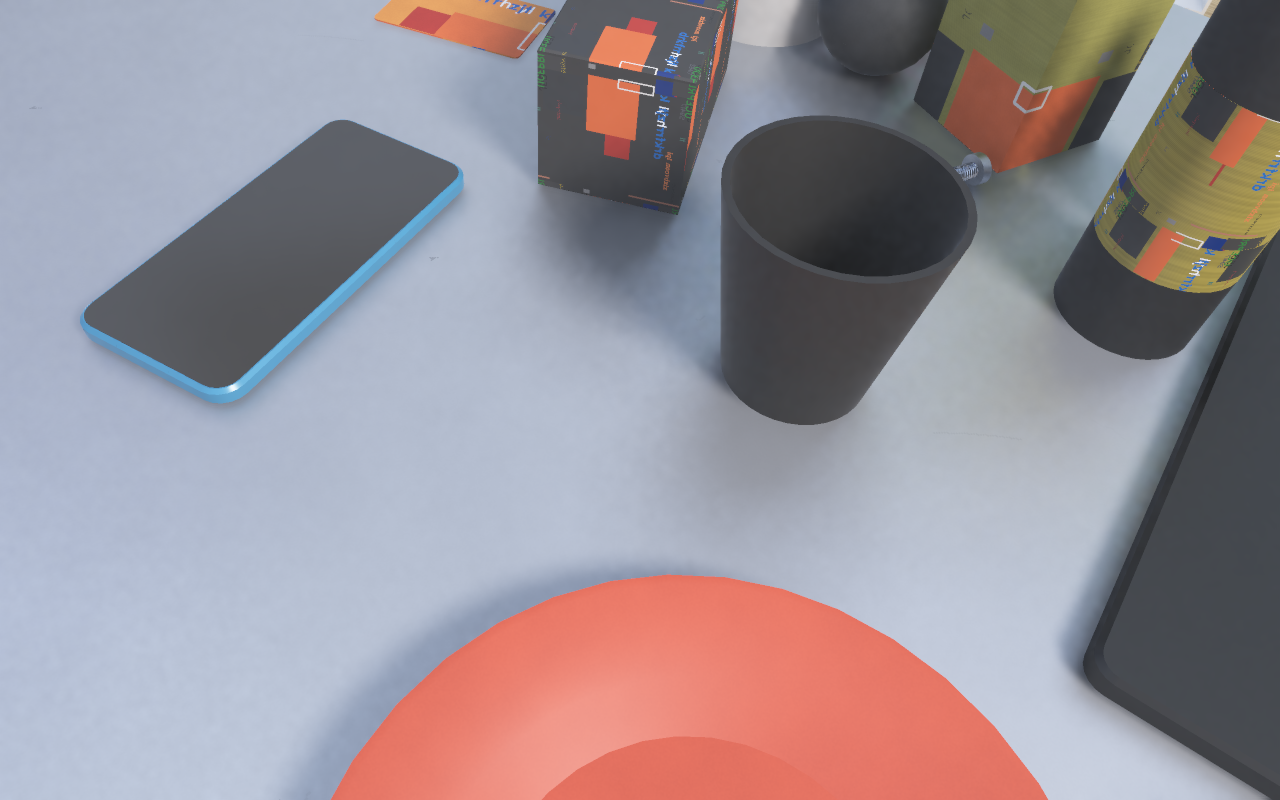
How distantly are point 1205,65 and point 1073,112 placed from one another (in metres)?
0.146

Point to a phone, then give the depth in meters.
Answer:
(272, 260), 0.382 meters

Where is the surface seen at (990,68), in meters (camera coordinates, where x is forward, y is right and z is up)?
(0.452, 0.168, 0.159)

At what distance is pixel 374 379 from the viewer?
0.359 meters

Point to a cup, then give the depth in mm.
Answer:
(837, 222), 362 mm

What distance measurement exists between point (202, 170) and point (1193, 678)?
43.6 centimetres

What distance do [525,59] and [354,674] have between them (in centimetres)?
34.0

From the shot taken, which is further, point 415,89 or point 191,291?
point 415,89

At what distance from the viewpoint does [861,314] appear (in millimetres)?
299

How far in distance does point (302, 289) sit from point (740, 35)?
0.290 m

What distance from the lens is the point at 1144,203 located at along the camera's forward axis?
1.167 feet

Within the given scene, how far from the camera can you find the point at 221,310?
363 millimetres

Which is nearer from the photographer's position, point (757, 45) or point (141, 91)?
point (141, 91)

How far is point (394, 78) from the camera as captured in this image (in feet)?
1.577

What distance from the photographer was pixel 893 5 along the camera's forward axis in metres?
0.465

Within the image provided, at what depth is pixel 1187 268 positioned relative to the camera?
35.8 cm

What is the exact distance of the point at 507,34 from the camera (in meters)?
0.512

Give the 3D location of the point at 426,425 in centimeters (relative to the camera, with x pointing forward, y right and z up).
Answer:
(34.7, -7.9, -0.9)

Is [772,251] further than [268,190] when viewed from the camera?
No
